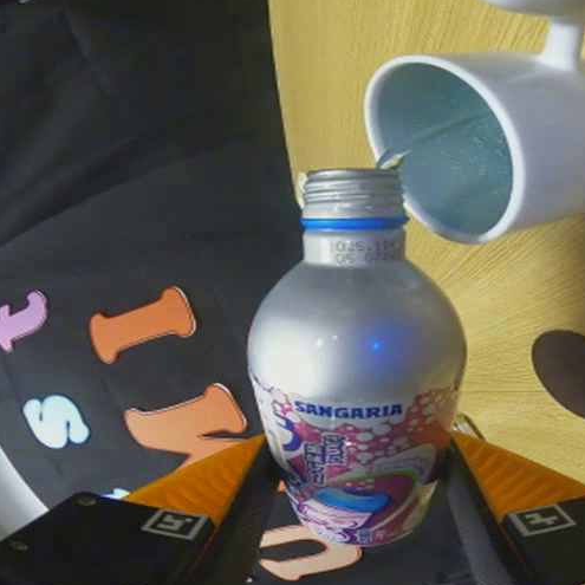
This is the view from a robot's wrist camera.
Toward the dark brown round coaster at (580, 375): does the silver aluminium bottle go closer to the camera or farther from the camera? Farther.
In this photo, with respect to the silver aluminium bottle, does the dark brown round coaster at (580, 375) appear left or right? Right.
With an aperture of 10 cm, is the gripper wide enough for the silver aluminium bottle? Yes.
